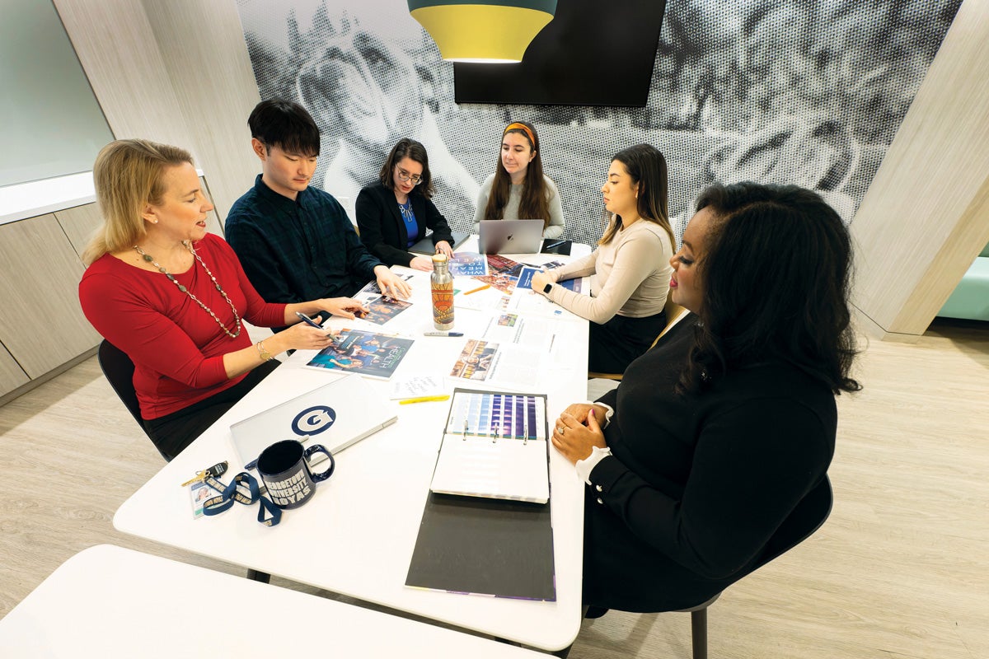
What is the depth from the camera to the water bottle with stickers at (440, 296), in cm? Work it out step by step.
Edges: (441, 253), (443, 331)
Physical size parallel to the image plane ≈ 25.9 cm
Size in pixels = √((443 - 441)² + (331 - 253)²) = 78 px
Focal length ≈ 410 px
Distance from the camera = focal length · physical size / size in pixels = 410 · 25.9 / 78 = 136.1 cm
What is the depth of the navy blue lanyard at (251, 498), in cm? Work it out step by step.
Edges: (203, 501), (282, 514)
Physical size parallel to the image plane ≈ 16.4 cm
Size in pixels = √((282 - 203)² + (514 - 501)²) = 80 px
Distance from the camera = focal length · physical size / size in pixels = 410 · 16.4 / 80 = 84.0 cm
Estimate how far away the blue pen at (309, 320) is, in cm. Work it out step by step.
Edges: (295, 312), (323, 329)
Physical size parallel to the image plane ≈ 10.9 cm
Size in pixels = √((323 - 295)² + (329 - 312)²) = 33 px
Distance from the camera = focal length · physical size / size in pixels = 410 · 10.9 / 33 = 135.4 cm
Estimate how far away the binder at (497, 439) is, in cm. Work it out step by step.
Edges: (439, 447), (549, 446)
Physical size parallel to the image plane ≈ 25.2 cm
Size in pixels = √((549 - 439)² + (447 - 446)²) = 110 px
Distance from the camera = focal length · physical size / size in pixels = 410 · 25.2 / 110 = 93.9 cm
